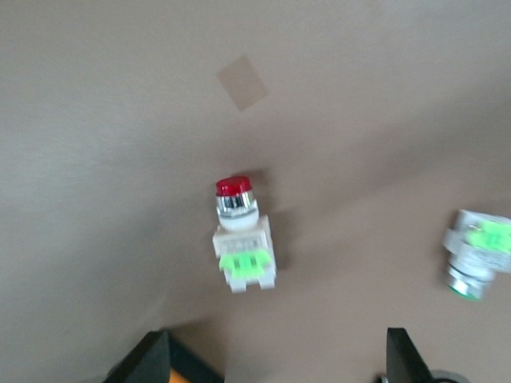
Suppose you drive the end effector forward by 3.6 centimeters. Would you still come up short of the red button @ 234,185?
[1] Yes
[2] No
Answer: 1
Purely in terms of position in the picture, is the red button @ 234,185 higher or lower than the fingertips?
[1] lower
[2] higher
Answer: 2
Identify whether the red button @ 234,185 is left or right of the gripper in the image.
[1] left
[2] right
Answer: 1
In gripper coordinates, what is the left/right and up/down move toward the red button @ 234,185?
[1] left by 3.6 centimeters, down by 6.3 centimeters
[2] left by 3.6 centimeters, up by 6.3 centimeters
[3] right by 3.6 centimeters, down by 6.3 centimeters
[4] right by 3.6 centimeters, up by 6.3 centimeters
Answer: 2
